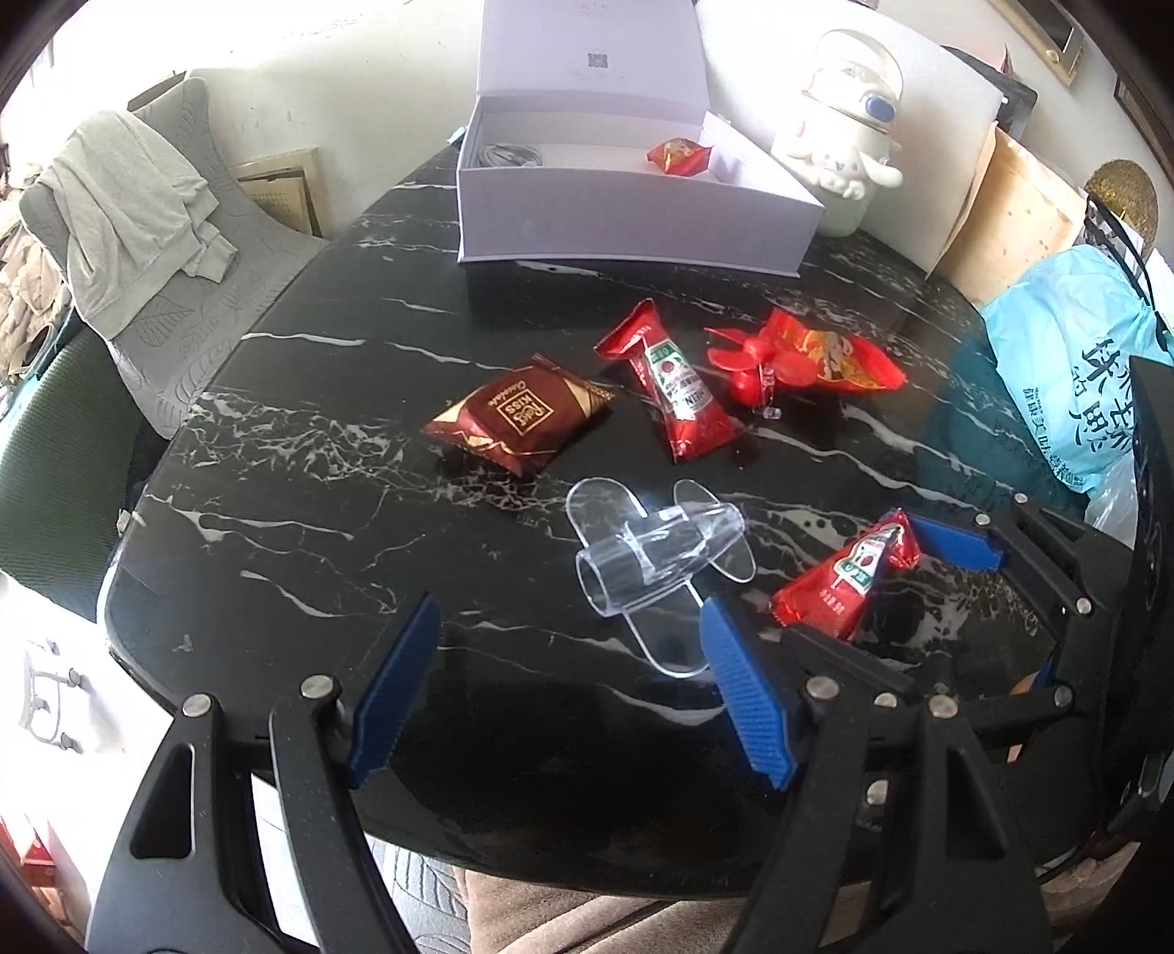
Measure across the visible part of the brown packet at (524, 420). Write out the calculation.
Real size ≈ 3.8 cm
Edges: (496, 379), (550, 458)
Apparent size = √((550 − 496)² + (458 − 379)²) = 96 px
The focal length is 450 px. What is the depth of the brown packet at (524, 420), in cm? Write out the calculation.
Depth = focal length × real size / apparent size = 450 × 3.8 / 96 = 17.8 cm
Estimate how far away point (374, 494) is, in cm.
16.0
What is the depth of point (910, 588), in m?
0.15
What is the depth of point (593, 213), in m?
0.22
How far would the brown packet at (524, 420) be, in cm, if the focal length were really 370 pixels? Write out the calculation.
Depth = focal length × real size / apparent size = 370 × 3.8 / 96 = 14.6 cm
